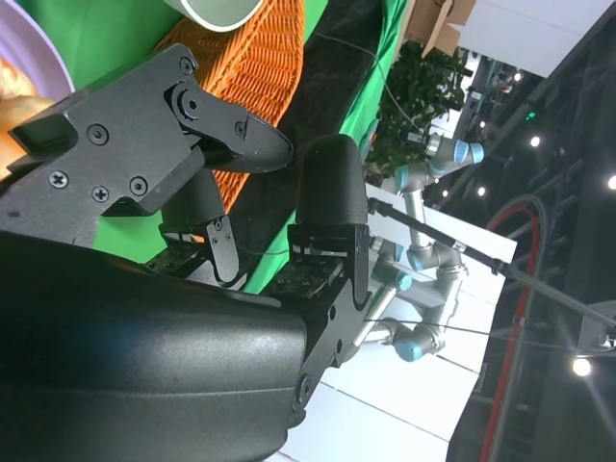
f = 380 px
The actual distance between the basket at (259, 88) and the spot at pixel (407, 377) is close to 188 cm.
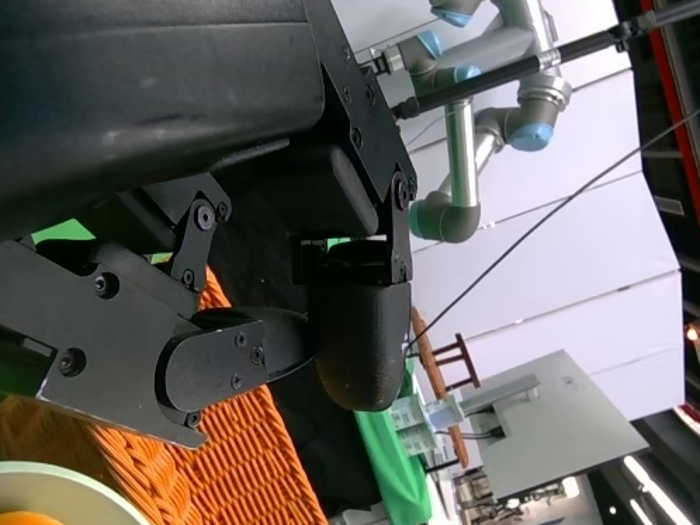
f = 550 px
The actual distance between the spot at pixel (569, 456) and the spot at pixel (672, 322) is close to 117 cm.
